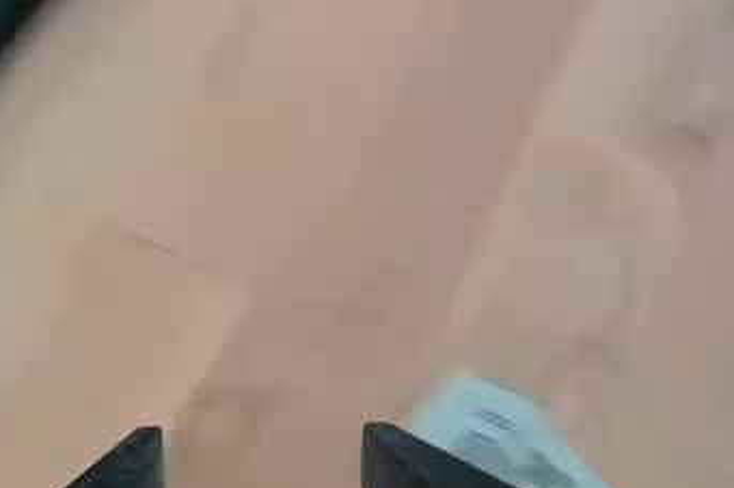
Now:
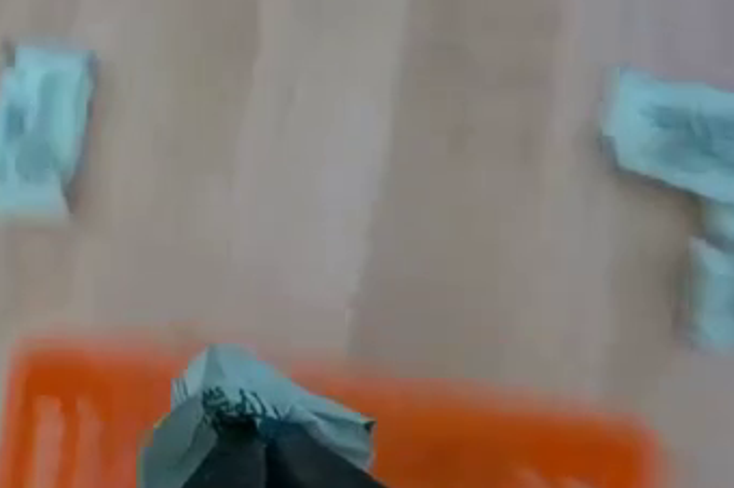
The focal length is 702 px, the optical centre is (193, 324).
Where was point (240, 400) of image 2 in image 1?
moved
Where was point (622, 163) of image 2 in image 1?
out of view
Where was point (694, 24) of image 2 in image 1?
out of view
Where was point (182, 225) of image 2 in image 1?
out of view
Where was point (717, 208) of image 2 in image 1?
out of view
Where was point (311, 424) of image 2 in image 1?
moved
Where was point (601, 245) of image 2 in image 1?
out of view
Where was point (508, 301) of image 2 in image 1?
out of view
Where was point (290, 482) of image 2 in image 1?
on the gripper
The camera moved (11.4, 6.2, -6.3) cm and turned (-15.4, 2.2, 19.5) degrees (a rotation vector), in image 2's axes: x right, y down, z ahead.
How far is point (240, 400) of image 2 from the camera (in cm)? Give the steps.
Same point in image 1: it moved, so can't triangulate
Estimated depth ≈ 10.8 cm
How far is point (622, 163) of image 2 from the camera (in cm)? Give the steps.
Same point in image 1: out of view, so can't triangulate
Estimated depth ≈ 20.7 cm
